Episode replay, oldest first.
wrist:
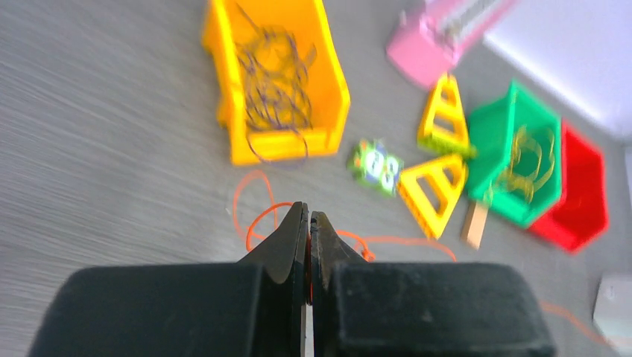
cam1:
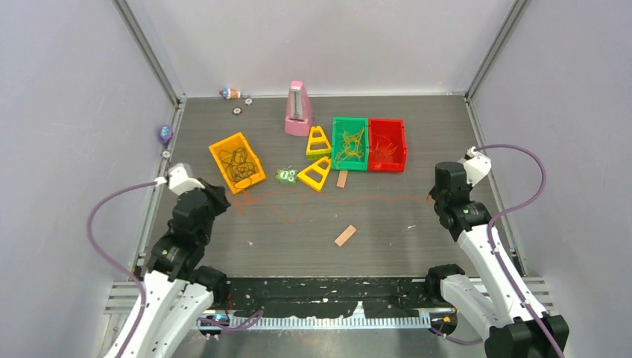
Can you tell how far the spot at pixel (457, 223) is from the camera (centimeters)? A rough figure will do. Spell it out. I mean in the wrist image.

Forty-six centimetres.

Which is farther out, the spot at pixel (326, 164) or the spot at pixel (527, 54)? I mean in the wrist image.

The spot at pixel (527, 54).

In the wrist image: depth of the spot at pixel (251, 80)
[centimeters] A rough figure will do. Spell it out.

Thirty-seven centimetres.

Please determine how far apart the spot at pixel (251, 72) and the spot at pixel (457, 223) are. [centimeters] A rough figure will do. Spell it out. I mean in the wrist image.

Thirty-five centimetres.

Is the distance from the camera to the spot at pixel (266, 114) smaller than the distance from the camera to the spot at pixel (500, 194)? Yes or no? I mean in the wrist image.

Yes.

